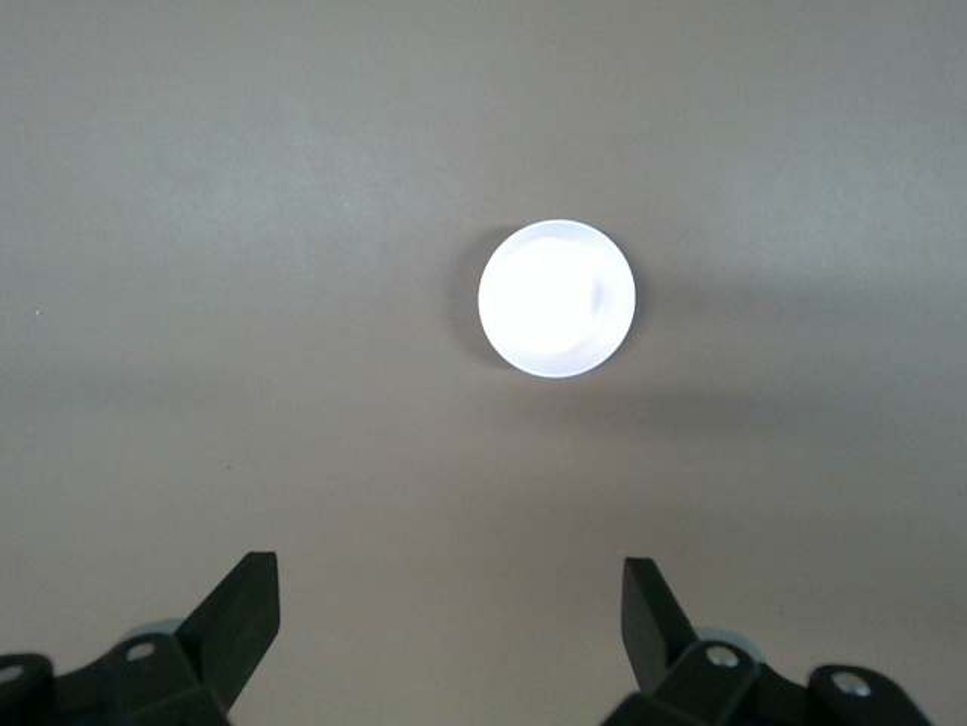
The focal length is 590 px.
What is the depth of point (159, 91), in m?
0.46
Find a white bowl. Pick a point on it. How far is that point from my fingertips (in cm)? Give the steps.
Where the fingertips would meet: pixel (451, 591), depth ~ 16.4 cm
White bowl: pixel (555, 301), depth ~ 47.7 cm
Forward = object depth - fingertip depth = 47.7 - 16.4 = 31.3 cm
Right of the fingertips ~ 6.5 cm
Down from the fingertips ~ -11.7 cm
Straight-line distance = sqrt(forward**2 + right**2 + down**2) = sqrt(31.3**2 + 6.5**2 + (-11.7)**2) = 34.0 cm
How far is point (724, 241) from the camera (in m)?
0.48
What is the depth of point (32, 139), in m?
0.47
